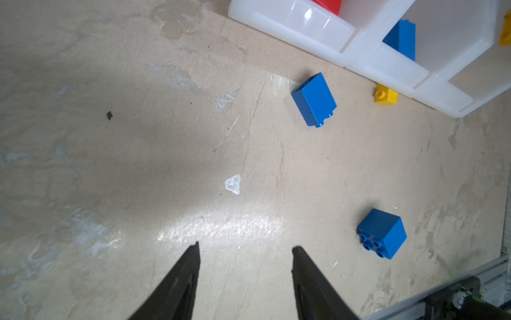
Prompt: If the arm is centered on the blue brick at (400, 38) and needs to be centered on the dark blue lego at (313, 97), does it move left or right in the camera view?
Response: left

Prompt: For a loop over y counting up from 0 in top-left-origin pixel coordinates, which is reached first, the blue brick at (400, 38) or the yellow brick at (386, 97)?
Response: the blue brick

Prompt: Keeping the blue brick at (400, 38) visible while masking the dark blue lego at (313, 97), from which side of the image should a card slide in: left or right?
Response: left

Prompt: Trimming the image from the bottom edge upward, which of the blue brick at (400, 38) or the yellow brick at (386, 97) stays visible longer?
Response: the blue brick

